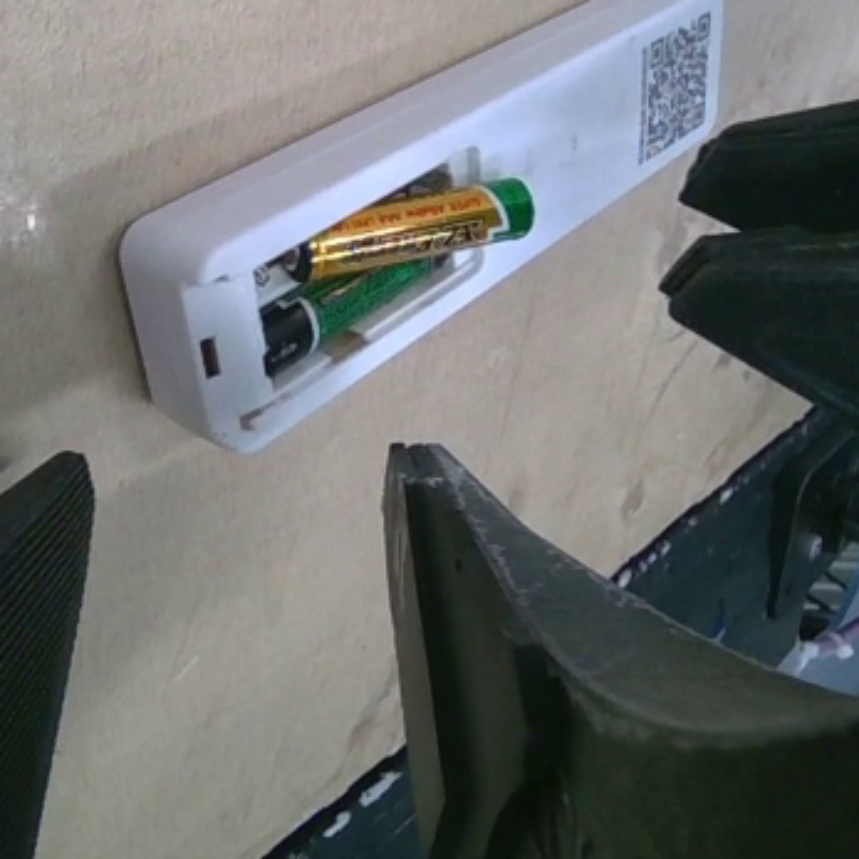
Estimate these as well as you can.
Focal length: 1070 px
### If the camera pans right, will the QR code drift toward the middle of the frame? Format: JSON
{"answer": "yes"}

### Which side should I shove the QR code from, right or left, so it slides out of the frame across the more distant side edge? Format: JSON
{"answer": "right"}

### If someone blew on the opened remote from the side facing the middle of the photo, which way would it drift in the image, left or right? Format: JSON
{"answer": "right"}

